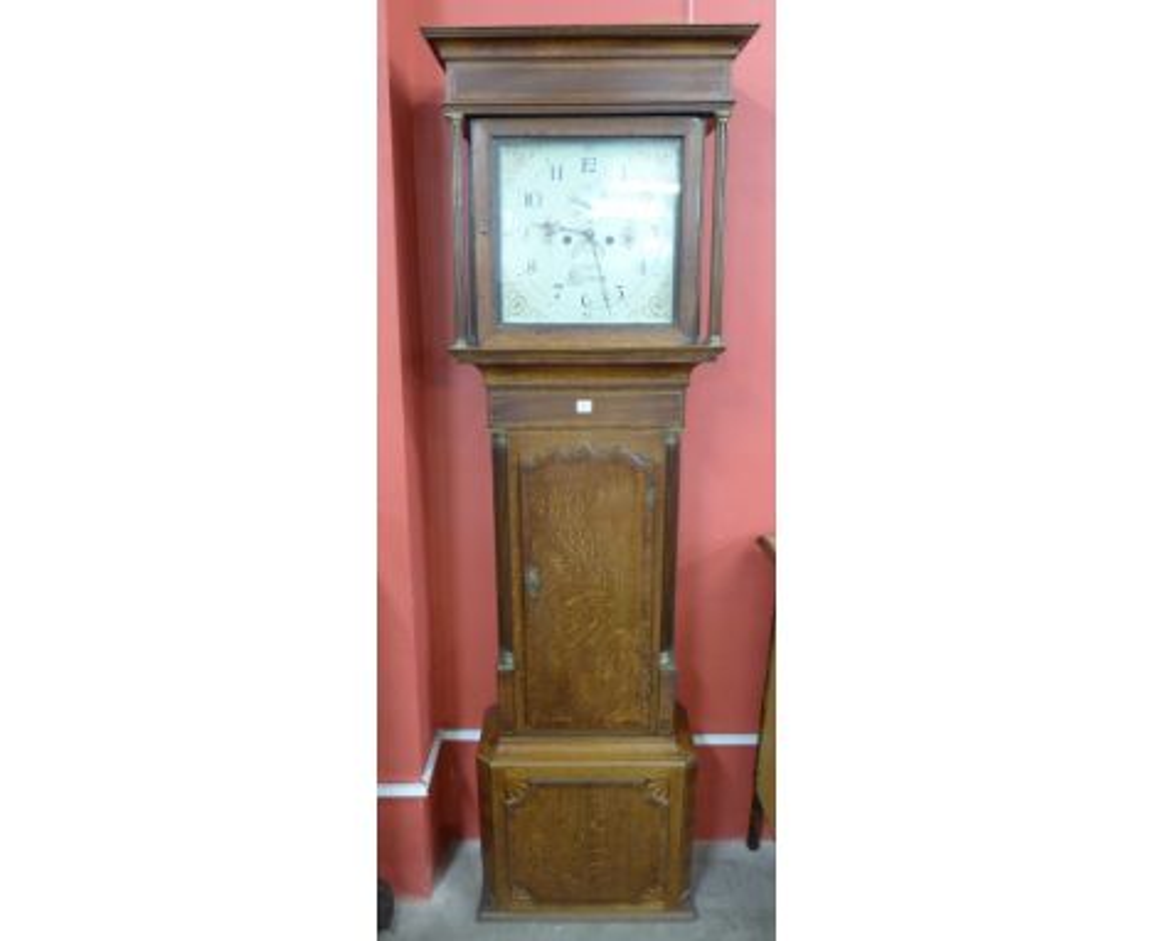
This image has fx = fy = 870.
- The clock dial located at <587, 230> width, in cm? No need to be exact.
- roughly 37 cm
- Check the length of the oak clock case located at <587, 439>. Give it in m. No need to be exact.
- roughly 1.87 m
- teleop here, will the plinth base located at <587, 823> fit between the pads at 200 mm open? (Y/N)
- N
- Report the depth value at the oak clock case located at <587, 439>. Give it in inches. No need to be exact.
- roughly 73 in
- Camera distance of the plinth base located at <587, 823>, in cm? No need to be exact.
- roughly 200 cm
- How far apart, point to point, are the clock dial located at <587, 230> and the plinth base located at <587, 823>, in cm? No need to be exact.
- roughly 132 cm
